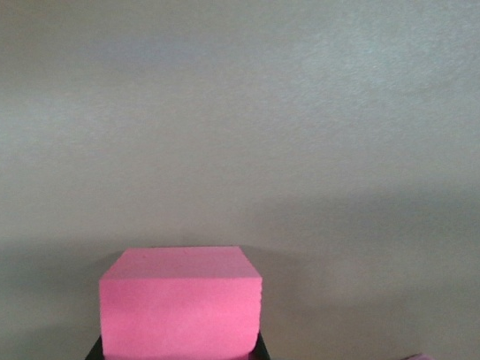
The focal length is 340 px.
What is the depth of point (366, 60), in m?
0.176
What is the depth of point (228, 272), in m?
0.126
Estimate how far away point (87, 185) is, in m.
0.195
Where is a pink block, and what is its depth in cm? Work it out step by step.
Location: (179, 307)
Endpoints: (102, 335), (256, 335)
Apparent span = 256 - 102 = 154 px
True span: about 5.5 cm
Distance = focal length * true span / apparent span = 340 * 5.5 / 154 = 12.1 cm
